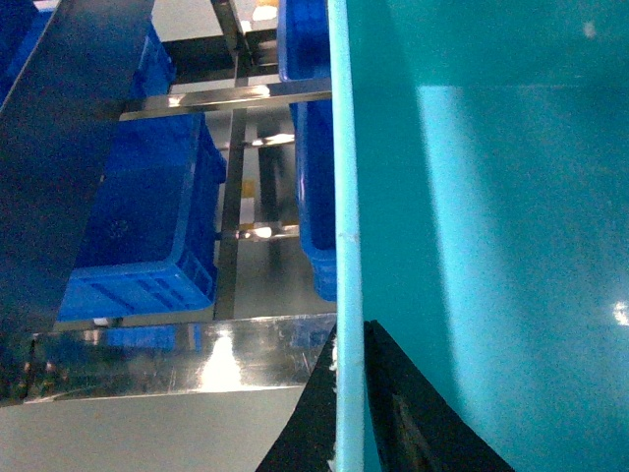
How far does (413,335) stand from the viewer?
0.15 meters

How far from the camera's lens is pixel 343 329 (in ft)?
0.24

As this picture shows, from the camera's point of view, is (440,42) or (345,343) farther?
(440,42)

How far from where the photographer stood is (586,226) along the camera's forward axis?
17.5 centimetres

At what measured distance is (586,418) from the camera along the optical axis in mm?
149

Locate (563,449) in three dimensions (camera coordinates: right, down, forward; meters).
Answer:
(0.088, 0.075, 0.144)

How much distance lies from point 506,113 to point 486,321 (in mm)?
101

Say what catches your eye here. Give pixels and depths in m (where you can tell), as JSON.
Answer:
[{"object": "steel rail", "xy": [197, 359]}, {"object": "bin", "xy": [472, 226], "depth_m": 0.173}]

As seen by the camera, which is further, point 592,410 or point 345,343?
point 592,410

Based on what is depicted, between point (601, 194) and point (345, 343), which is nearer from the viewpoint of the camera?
point (345, 343)

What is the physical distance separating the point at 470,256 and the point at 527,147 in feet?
0.21

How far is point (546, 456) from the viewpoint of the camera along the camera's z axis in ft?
0.47

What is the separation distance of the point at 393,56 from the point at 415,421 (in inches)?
6.35

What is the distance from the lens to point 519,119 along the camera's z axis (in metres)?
0.19

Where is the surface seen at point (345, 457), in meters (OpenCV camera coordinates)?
(0.004, 0.035, 0.066)

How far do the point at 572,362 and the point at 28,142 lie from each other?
12.73 inches

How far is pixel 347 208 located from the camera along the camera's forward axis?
7.8 cm

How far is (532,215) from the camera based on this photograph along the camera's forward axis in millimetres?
176
